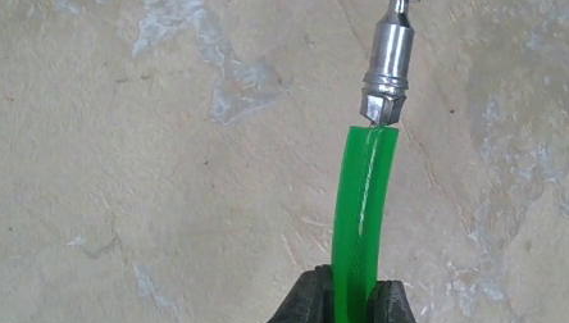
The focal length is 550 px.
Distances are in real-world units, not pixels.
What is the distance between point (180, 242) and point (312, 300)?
0.342ft

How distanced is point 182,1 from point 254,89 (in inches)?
1.63

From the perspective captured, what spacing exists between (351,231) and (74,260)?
11.3cm

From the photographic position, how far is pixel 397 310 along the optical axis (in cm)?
10.7

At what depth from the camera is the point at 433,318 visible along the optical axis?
22.1 centimetres

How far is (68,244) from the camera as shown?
0.206 m

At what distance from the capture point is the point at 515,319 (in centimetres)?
22.6

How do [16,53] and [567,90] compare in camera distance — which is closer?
[16,53]

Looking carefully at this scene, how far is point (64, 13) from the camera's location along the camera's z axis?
0.215 metres

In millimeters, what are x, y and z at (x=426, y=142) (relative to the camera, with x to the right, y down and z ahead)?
(60, -8, 230)

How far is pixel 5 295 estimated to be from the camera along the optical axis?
20.1 cm

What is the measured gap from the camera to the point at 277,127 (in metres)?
0.221

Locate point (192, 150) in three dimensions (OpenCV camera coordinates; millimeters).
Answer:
(-33, -4, 215)

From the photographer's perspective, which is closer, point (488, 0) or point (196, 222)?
point (196, 222)

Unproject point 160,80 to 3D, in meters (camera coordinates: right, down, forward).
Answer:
(-0.044, -0.029, 0.217)

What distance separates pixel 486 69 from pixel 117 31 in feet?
0.493

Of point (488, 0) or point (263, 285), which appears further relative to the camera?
point (488, 0)

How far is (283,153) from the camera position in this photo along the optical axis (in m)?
0.220

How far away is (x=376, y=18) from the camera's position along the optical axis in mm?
233

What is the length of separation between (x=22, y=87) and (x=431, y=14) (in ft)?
0.523

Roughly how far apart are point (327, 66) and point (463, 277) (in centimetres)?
10.5
